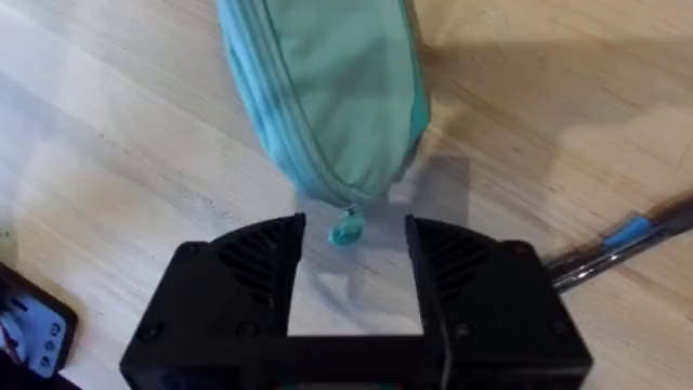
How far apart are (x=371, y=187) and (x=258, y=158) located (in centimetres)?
8.9

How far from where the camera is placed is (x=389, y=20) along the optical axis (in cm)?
18.7

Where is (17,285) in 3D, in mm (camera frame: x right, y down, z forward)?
(-261, 76, 311)

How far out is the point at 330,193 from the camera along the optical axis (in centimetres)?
15.5

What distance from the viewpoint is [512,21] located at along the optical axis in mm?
195

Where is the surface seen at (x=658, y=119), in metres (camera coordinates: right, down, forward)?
(0.149, -0.033, 0.191)

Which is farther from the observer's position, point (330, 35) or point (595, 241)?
point (595, 241)

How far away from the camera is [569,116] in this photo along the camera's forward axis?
0.655 ft

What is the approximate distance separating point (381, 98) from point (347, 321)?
0.486 feet

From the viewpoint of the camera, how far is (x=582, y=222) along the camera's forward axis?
0.211 m

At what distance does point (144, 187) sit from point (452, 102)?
0.208 metres

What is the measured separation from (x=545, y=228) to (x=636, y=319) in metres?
0.071

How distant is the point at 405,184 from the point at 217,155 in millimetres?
120

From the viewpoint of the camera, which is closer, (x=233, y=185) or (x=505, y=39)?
(x=505, y=39)

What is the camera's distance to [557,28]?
0.192 meters

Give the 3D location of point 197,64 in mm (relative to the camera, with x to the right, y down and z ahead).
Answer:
(-93, -75, 239)

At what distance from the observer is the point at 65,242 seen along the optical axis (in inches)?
11.71

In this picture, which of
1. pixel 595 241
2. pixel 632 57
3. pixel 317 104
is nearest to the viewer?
pixel 317 104

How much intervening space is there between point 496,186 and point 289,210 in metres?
0.123

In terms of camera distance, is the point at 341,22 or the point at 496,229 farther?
the point at 496,229

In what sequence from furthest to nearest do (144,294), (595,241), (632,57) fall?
(144,294)
(595,241)
(632,57)

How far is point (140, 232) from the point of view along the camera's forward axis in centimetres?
27.9

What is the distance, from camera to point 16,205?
0.984ft
